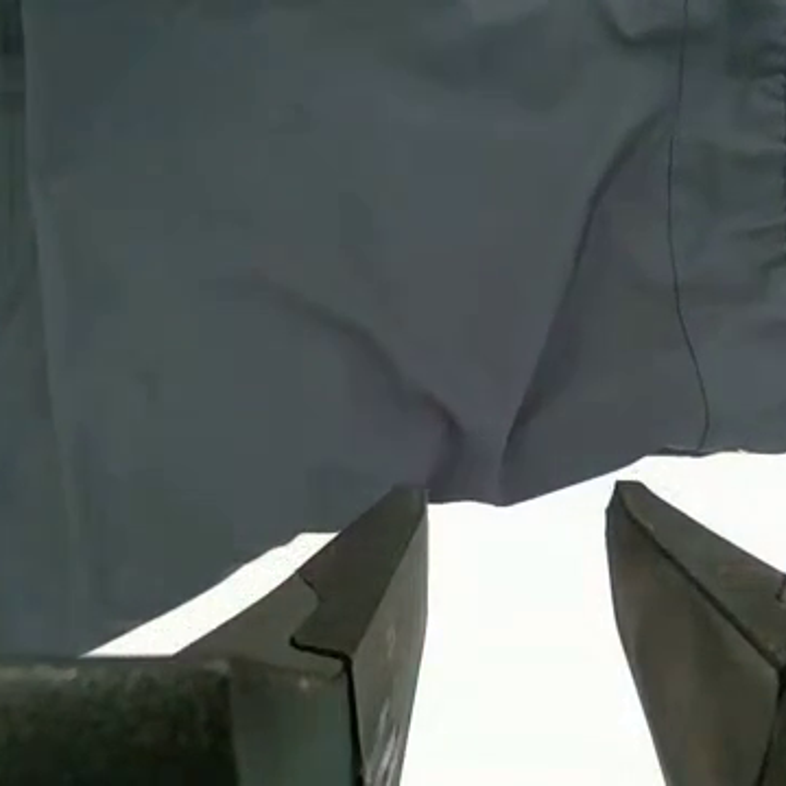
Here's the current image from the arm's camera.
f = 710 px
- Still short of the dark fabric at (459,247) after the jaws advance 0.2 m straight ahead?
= Yes.
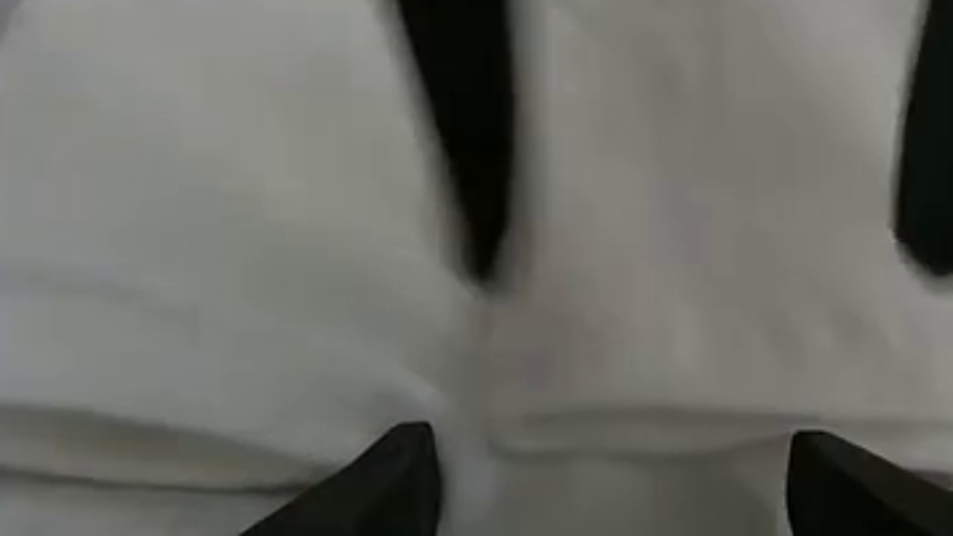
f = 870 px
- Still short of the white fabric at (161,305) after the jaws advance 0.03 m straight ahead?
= No.
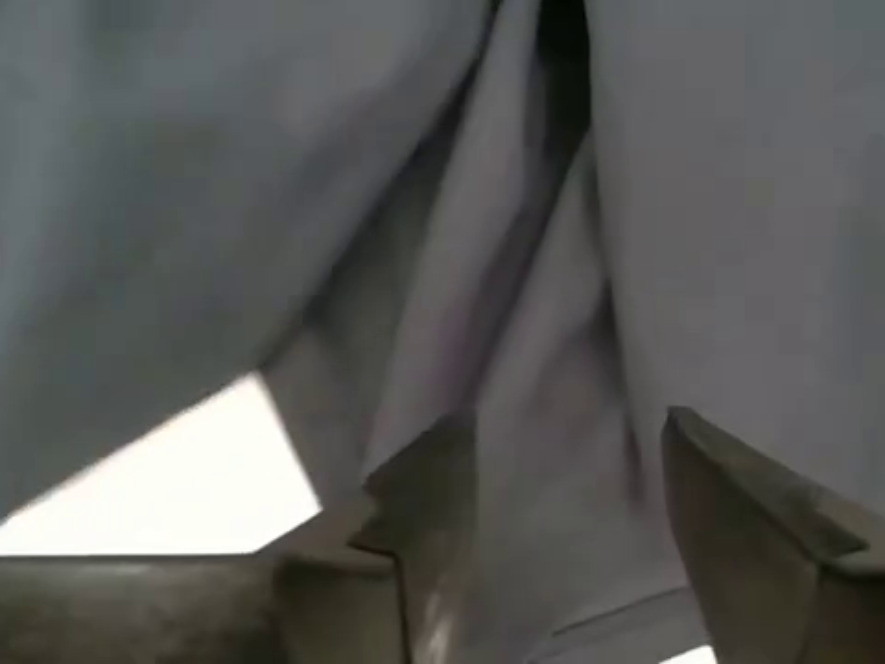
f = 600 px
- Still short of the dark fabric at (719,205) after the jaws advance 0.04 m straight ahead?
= Yes.
